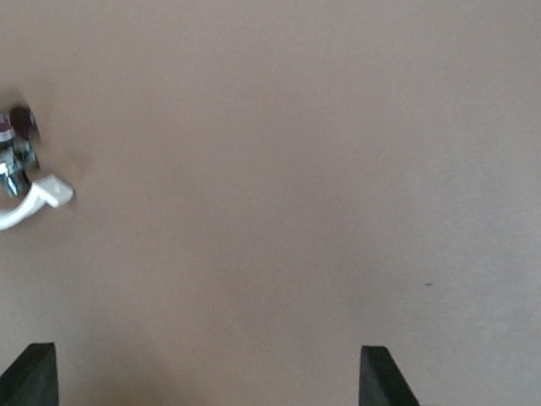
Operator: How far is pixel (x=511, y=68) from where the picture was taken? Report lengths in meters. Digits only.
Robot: 0.336
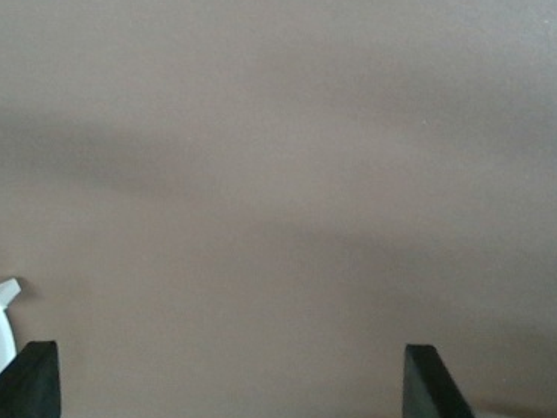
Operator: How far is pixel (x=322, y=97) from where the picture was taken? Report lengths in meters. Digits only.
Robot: 0.288
